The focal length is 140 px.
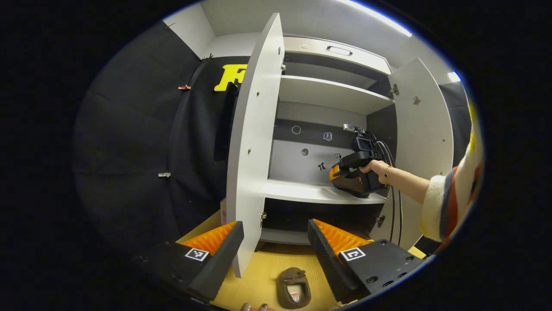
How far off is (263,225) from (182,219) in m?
0.799

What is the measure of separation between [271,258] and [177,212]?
33.45 inches

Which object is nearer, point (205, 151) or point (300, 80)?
point (300, 80)

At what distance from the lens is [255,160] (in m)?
0.245

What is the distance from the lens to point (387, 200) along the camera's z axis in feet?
1.200

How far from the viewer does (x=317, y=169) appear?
0.680m

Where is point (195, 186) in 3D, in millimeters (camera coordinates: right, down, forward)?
(-584, 238, 864)

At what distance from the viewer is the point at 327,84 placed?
1.386 feet

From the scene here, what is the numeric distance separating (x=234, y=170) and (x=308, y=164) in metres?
0.564

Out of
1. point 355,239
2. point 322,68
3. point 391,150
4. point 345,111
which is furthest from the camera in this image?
point 345,111

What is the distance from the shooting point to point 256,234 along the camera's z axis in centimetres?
33.7

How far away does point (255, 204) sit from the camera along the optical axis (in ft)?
0.937

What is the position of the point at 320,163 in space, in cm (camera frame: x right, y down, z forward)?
(23.1, 3.7, 67.7)

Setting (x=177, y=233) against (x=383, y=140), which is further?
(x=177, y=233)

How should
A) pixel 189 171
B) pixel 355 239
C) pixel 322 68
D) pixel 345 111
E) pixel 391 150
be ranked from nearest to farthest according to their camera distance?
pixel 355 239
pixel 391 150
pixel 322 68
pixel 345 111
pixel 189 171

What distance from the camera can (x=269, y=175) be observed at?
69.9cm

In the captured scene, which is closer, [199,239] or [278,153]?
[199,239]

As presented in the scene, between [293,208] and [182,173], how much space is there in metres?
0.803

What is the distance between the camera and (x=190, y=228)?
2.746ft

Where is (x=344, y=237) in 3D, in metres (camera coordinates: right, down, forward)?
(0.062, 0.081, 0.093)

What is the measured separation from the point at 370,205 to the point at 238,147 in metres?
0.624

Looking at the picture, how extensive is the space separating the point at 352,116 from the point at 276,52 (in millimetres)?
558

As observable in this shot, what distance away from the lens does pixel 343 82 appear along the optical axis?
60.4 cm
